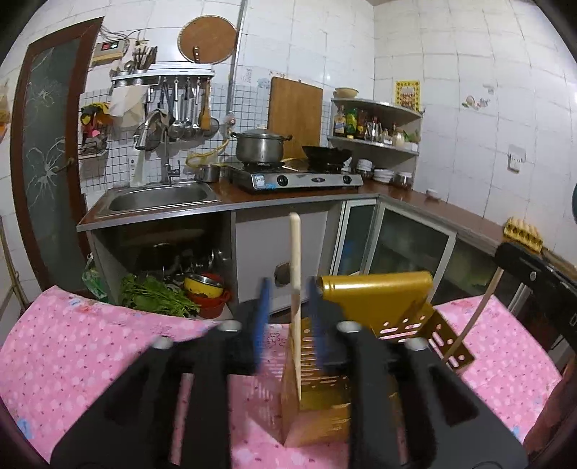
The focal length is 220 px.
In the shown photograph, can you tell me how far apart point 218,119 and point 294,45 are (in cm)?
81.1

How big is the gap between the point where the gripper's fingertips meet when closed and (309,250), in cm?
113.9

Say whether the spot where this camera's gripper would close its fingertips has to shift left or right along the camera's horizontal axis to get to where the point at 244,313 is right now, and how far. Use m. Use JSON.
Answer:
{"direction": "left", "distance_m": 0.018}

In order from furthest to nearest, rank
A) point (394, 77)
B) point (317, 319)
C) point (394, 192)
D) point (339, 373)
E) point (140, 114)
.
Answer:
point (394, 77), point (394, 192), point (140, 114), point (317, 319), point (339, 373)

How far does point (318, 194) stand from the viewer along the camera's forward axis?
1043mm

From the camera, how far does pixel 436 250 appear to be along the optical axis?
3.343 feet

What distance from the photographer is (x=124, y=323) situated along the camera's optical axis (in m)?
0.255

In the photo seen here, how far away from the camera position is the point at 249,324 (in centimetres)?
8.0

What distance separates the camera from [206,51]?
935mm

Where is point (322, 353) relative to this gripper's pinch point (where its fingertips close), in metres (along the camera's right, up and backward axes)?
(0.012, -0.007, 0.064)

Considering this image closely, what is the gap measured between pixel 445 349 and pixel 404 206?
1148 mm

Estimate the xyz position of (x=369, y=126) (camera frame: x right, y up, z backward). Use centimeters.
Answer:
(60.0, 76.0, -144.8)

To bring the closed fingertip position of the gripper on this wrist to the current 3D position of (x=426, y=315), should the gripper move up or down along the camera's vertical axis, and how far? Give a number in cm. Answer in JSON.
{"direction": "down", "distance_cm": 5.1}

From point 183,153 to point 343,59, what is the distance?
4.921ft

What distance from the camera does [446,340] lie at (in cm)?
15.1

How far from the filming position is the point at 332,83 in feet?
4.856

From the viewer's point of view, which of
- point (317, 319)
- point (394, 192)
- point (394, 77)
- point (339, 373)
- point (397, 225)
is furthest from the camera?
point (394, 77)

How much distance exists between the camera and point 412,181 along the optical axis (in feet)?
5.217

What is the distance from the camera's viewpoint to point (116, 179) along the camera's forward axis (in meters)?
0.974

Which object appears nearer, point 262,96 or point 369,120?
point 262,96

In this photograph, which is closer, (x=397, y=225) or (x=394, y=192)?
(x=397, y=225)

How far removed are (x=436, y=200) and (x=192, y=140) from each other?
1669 mm

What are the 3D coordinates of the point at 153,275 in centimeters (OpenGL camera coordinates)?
(-74.0, -25.1, -104.1)

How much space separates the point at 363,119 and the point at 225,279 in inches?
58.19

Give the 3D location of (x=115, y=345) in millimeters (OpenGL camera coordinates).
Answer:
(-245, -165, -212)

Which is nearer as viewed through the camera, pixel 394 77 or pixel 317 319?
pixel 317 319

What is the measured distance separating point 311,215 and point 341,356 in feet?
3.590
